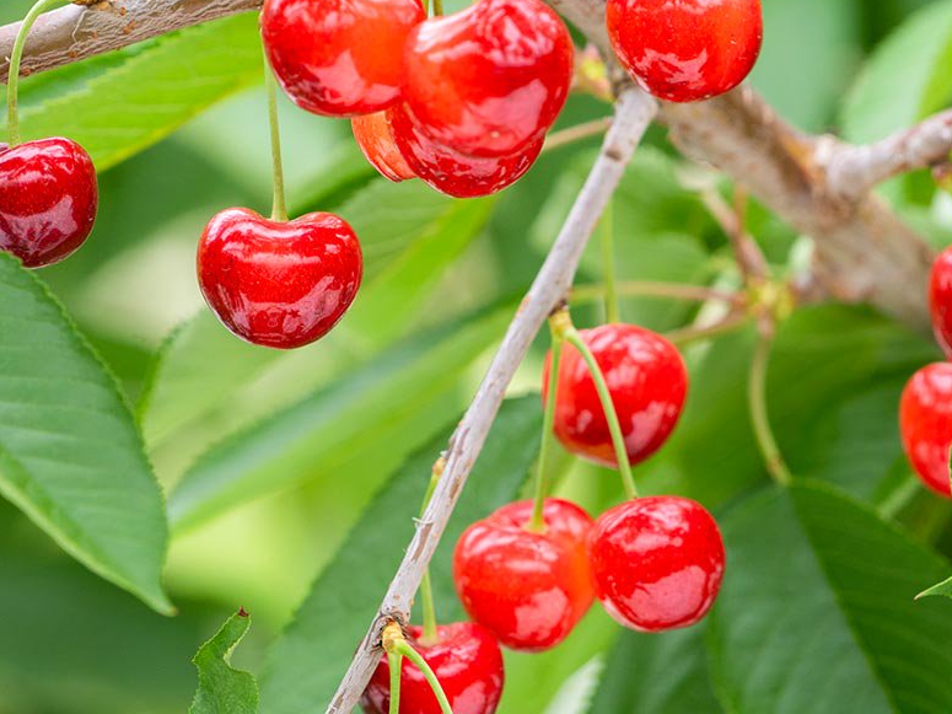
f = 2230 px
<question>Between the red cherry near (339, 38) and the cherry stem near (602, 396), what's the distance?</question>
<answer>Roughly 8.8 cm.</answer>
